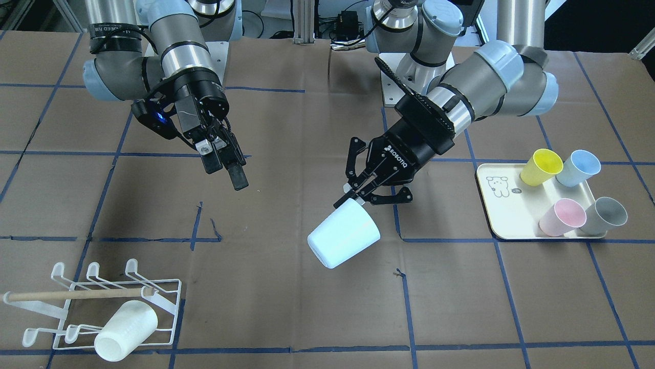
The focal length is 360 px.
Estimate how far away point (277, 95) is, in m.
1.082
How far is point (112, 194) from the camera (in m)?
0.894
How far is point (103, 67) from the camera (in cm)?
62.5
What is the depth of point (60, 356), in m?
0.709
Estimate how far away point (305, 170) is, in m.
0.950
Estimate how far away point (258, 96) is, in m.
1.073
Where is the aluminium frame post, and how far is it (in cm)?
(303, 10), 109.2 cm
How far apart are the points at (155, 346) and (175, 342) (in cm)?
3.8
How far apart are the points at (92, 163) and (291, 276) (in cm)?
60.7
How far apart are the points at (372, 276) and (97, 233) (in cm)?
64.8
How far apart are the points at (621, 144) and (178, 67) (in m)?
1.202
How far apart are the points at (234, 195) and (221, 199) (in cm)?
3.3
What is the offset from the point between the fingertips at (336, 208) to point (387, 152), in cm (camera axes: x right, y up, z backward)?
7.3, 8.1, 0.7
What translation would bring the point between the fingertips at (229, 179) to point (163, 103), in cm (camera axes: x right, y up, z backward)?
-11.2, 11.7, -4.0
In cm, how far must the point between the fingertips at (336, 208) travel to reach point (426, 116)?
18.1
